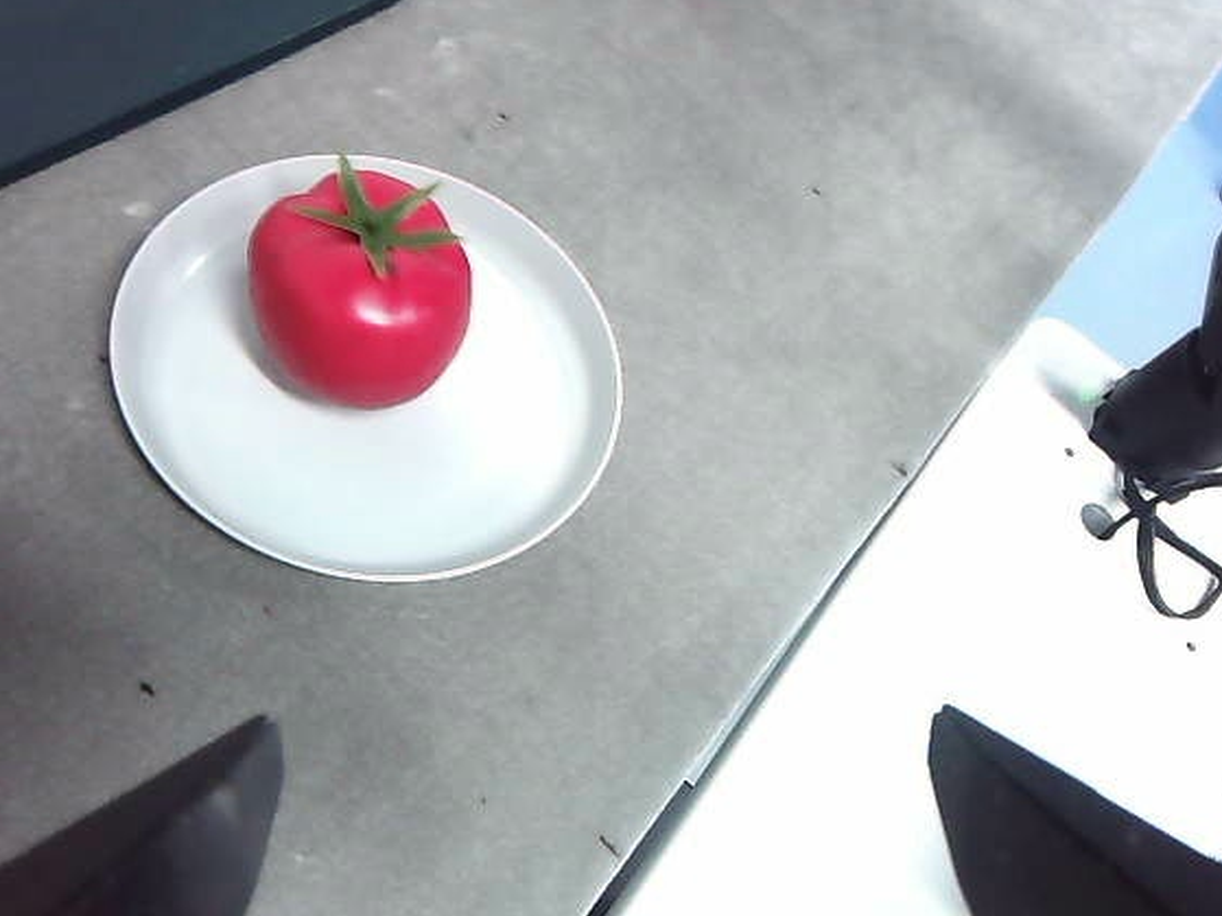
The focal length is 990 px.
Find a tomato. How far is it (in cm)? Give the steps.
Location: (363, 291)
Opposite edges: (304, 192), (421, 393)
Span in pixels = √((421 - 304)² + (393 - 192)²) = 233 px
True span ≈ 7.7 cm
Depth = focal length × true span / span in pixels = 990 × 7.7 / 233 = 32.7 cm
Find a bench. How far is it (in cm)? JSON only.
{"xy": [768, 302], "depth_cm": 47.7}
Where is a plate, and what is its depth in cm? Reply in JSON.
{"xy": [442, 488], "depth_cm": 37.6}
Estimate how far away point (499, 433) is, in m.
0.394
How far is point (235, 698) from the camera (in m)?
0.323
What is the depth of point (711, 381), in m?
0.445
